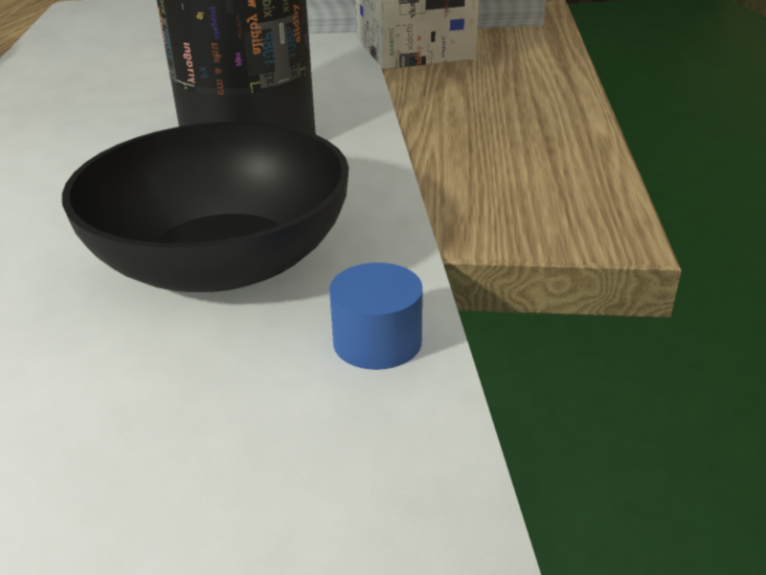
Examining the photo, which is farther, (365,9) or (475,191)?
(365,9)

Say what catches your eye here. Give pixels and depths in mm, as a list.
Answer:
- bowl (208,203): 366 mm

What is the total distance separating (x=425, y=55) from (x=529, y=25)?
0.415 feet

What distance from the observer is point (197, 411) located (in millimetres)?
260

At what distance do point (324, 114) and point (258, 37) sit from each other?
0.325 feet

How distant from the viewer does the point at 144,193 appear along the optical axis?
1.165 ft

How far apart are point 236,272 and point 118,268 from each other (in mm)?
46

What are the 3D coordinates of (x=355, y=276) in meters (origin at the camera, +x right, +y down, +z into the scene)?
(-0.010, -0.004, 0.282)

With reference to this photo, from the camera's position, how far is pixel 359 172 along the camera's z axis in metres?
0.409

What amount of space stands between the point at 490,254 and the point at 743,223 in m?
1.890

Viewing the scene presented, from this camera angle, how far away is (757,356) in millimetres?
1565

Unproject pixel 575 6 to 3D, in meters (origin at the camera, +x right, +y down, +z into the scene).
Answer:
(0.933, -1.359, 3.781)

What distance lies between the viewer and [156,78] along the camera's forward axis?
538mm

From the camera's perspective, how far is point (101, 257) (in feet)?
0.957

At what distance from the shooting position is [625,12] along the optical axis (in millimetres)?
3666

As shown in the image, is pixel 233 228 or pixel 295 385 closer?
pixel 295 385

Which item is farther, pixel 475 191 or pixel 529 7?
pixel 529 7

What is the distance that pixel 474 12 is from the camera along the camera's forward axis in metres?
0.539
